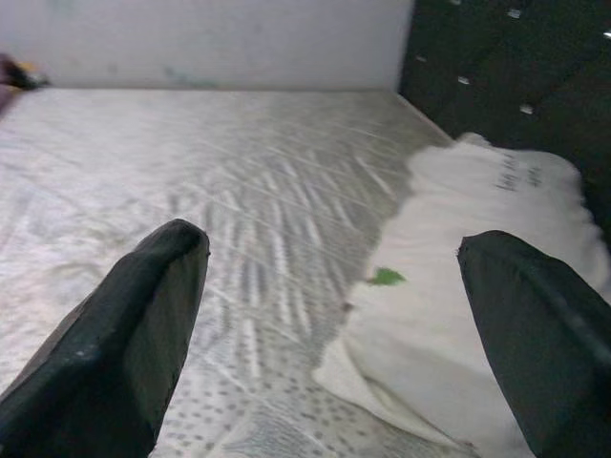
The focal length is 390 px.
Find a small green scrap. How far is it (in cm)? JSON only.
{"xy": [386, 277], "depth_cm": 50.1}
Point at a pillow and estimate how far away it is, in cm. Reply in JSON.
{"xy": [477, 287], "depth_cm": 9.7}
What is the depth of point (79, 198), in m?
0.780
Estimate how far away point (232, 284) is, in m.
0.619
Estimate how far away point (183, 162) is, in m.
0.927
